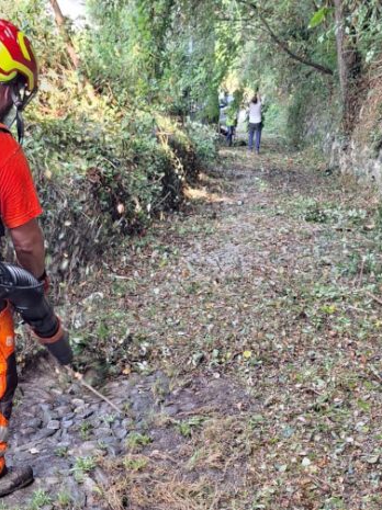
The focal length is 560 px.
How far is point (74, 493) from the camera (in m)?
3.035
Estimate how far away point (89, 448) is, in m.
3.400
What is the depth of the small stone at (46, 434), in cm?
360.4
